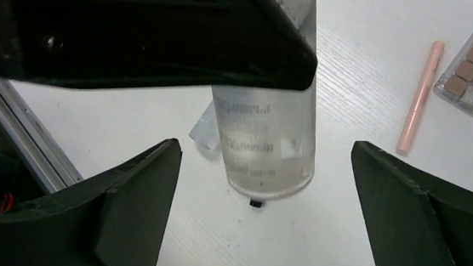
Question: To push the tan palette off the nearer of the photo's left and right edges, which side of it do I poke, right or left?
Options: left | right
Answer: left

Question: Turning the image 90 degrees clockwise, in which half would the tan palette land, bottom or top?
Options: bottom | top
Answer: bottom

